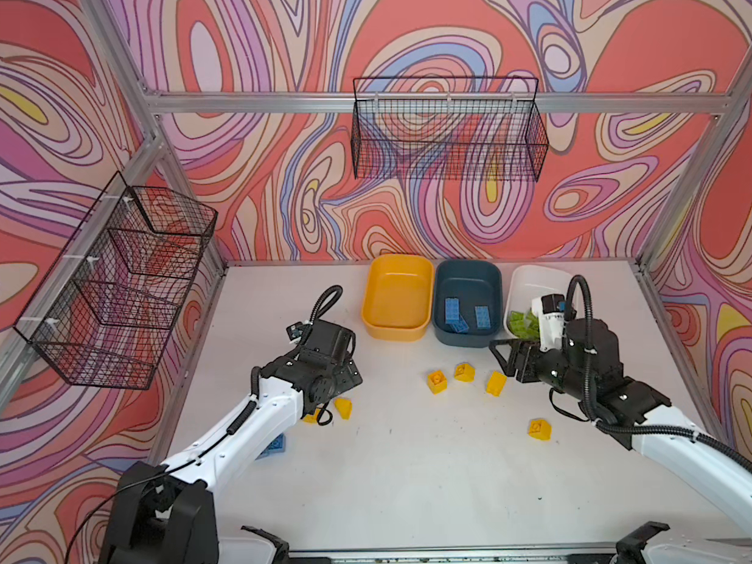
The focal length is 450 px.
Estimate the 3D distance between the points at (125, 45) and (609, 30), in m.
0.92
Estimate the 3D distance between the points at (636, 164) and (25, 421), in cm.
128.0
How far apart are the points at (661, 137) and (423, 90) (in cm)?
55.4
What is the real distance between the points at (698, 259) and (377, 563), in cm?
97.0
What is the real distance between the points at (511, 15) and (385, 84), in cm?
27.5
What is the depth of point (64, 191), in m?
0.73
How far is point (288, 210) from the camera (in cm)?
116.8
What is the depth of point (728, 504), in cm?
47.4
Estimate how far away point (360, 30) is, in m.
0.86
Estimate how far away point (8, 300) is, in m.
0.62
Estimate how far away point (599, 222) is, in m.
1.20
